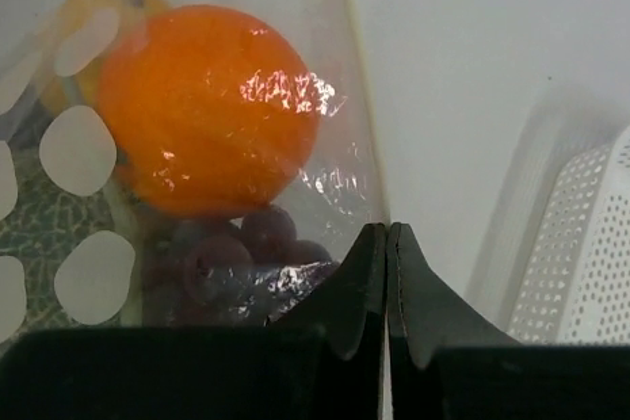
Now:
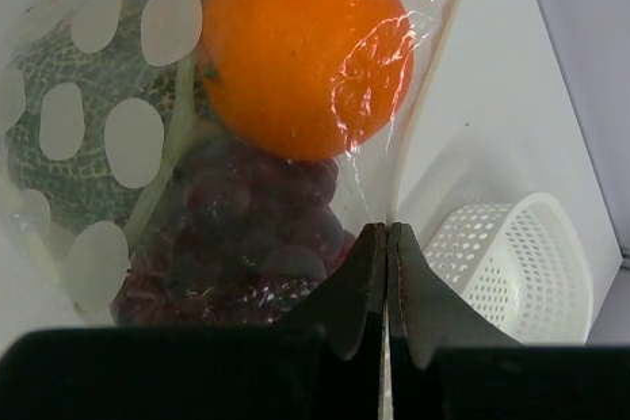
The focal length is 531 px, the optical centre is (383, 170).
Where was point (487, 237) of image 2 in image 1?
[597, 182]
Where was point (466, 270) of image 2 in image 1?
[584, 220]
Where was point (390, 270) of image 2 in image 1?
on the gripper
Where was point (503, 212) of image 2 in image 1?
[607, 152]
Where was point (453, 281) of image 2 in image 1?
[574, 234]
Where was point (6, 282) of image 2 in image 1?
hidden
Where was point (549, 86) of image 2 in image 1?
out of view
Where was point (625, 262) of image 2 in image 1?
out of view
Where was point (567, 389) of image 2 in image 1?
on the gripper
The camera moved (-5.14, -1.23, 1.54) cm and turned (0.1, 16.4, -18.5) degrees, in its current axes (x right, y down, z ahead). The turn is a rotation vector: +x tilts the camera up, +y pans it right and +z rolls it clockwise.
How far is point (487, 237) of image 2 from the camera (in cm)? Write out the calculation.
In image 1: (597, 182)
Lens distortion: small
Without the rotation = (597, 182) rotated by (-0.1, -16.4, 18.5) degrees = (423, 222)
Parallax in x = 423 - 487 = -64 px
Pixels from centre = 423 - 383 = 40 px
Depth = (focal length · move right - pixels from centre · move ahead) / parallax = (531 · (-5.14) - 40 · 1.54) / (-64) = (-2729.34 - 61.6) / (-64) = -2790.94 / (-64) = 43.6 cm
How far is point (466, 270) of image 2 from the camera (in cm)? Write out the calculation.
In image 1: (584, 220)
Lens distortion: small
Without the rotation = (584, 220) rotated by (-0.1, -16.4, 18.5) degrees = (401, 252)
Parallax in x = 401 - 466 = -65 px
Pixels from centre = 401 - 383 = 18 px
Depth = (focal length · move right - pixels from centre · move ahead) / parallax = (531 · (-5.14) - 18 · 1.54) / (-65) = (-2729.34 - 27.72) / (-65) = -2757.06 / (-65) = 42.4 cm
